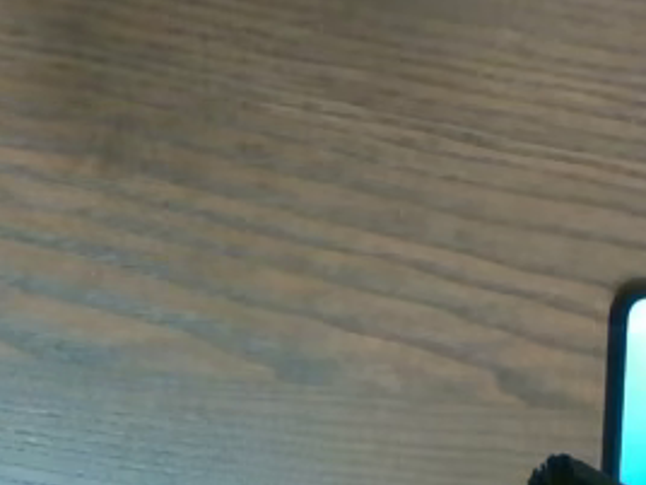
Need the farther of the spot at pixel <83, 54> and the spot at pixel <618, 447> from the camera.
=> The spot at pixel <618, 447>
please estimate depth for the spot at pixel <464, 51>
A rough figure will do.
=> Around 29 centimetres
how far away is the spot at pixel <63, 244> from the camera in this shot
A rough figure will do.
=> Around 26 centimetres
